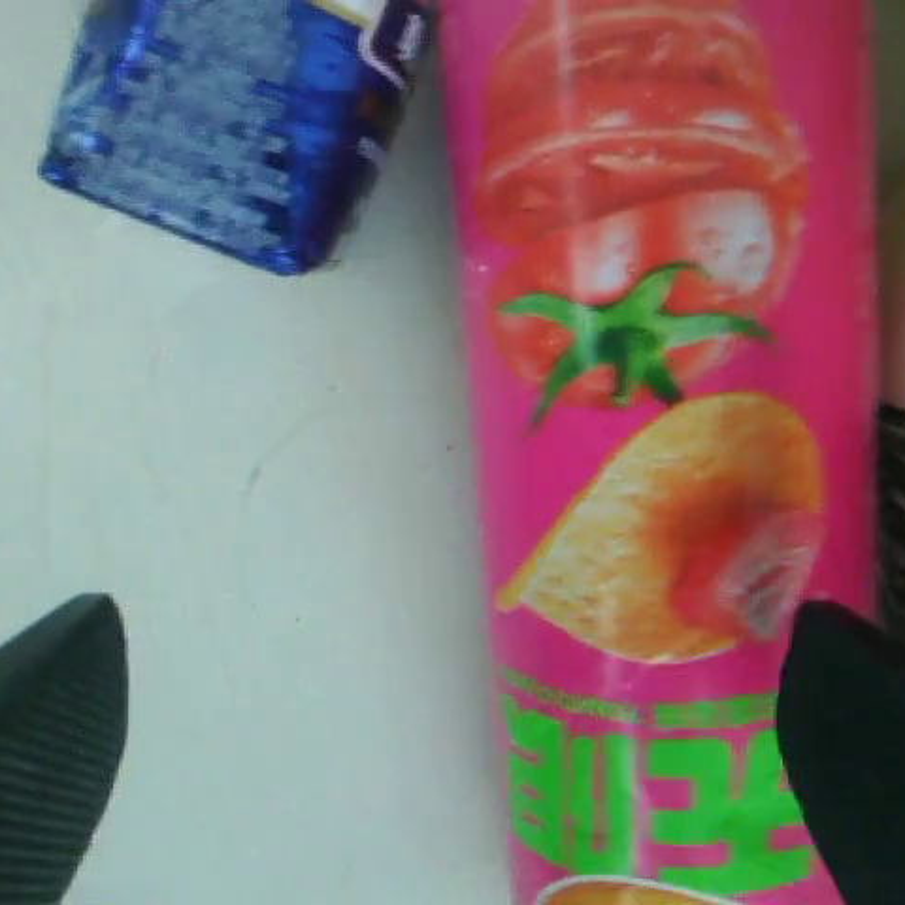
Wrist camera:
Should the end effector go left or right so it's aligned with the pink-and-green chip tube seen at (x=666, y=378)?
Right
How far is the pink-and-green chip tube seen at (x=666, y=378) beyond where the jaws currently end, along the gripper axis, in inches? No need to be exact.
Roughly 1 in
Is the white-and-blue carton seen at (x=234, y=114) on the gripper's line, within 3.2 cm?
No
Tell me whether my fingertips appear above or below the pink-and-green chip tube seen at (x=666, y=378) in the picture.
Below
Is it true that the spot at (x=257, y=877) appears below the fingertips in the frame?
Yes
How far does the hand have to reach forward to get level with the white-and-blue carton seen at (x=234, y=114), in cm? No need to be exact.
Roughly 4 cm
